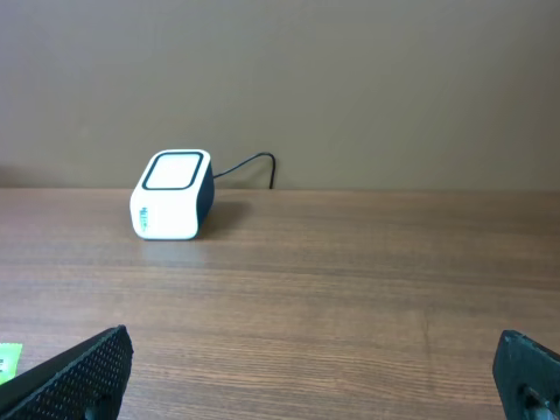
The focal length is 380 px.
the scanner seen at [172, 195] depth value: 49.9 cm
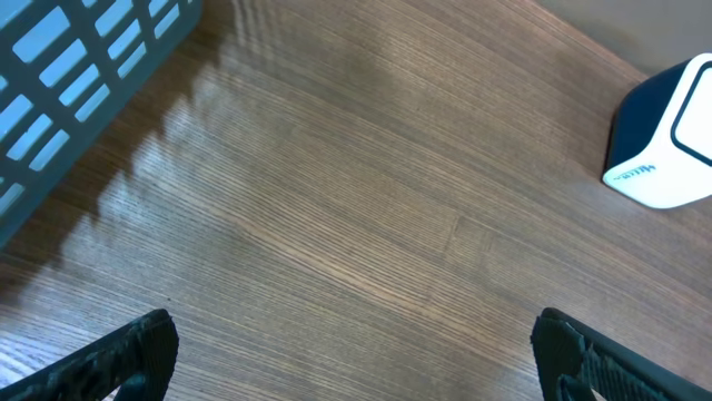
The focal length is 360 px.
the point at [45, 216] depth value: 24.1 cm
